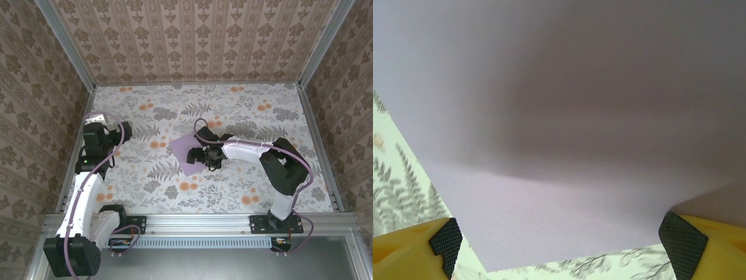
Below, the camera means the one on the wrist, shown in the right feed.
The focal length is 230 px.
1. Would the jaws have to travel up or down in the wrist-cam image to be aimed directly at the sheet at (565,134)?
Up
2. The sheet at (565,134) — how far ahead of the fingertips along the approach axis? Use cm.
1.8 centimetres
